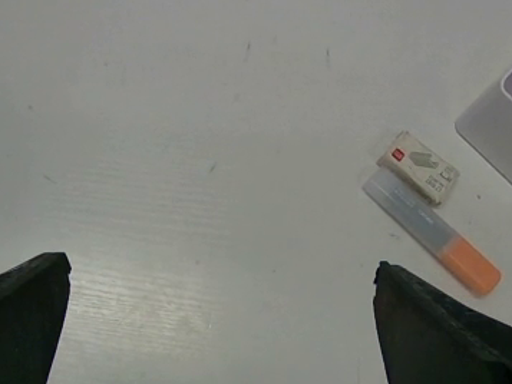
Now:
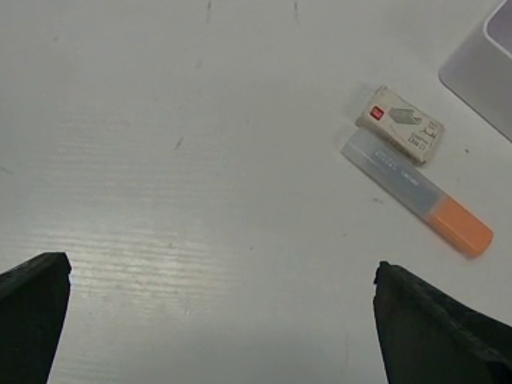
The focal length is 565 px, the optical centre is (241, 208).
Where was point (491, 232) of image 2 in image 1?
[499, 273]
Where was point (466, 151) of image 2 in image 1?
[478, 197]
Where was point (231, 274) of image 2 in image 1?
[253, 294]
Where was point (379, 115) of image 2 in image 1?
[400, 156]
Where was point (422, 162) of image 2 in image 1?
[437, 203]
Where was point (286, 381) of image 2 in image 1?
out of view
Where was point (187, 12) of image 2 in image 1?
[228, 50]
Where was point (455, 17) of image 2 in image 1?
[472, 75]
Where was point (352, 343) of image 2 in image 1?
[363, 368]
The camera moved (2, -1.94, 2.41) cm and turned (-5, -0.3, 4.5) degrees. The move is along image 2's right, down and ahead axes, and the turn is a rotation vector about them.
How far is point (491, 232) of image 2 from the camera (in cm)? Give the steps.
Match in image 1: (499, 273)
Lens distortion: small
With the camera's turn undone = (499, 273) rotated by (5, 0.3, -4.5) degrees = (504, 203)
Disparity in y = 203 − 232 = -29 px
Pixels from centre = 203 − 208 = -5 px
Depth = (focal length × move down − pixels from centre × move ahead) ÷ disparity = (565 × (-1.94) − (-5) × 2.41) ÷ (-29) = (-1096.1 − (-12.05)) ÷ (-29) = -1084.05 ÷ (-29) = 37.4 cm
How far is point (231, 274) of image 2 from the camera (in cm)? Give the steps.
Match in image 1: (253, 294)
Lens distortion: small
With the camera's turn undone = (253, 294) rotated by (5, 0.3, -4.5) degrees = (261, 243)
Disparity in y = 243 − 274 = -31 px
Pixels from centre = 243 − 208 = 35 px
Depth = (focal length × move down − pixels from centre × move ahead) ÷ disparity = (565 × (-1.94) − 35 × 2.41) ÷ (-31) = (-1096.1 − 84.35) ÷ (-31) = -1180.45 ÷ (-31) = 38.1 cm
